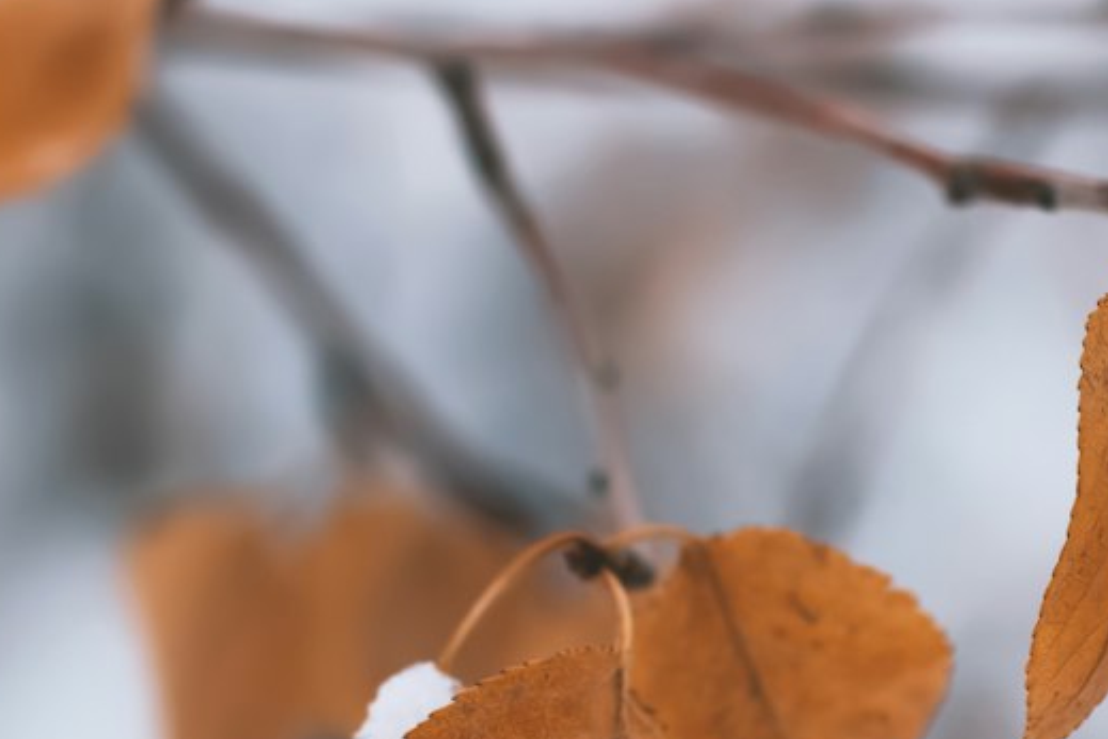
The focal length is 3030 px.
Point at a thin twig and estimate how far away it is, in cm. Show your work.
Position in the image: (549, 287)
Edges: (451, 58), (643, 520)
Apparent span = √((643 - 451)² + (520 - 58)²) = 500 px
Physical span ≈ 4.2 cm
Distance = focal length × physical span / apparent span = 3030 × 4.2 / 500 = 25.5 cm
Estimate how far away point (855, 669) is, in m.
0.242
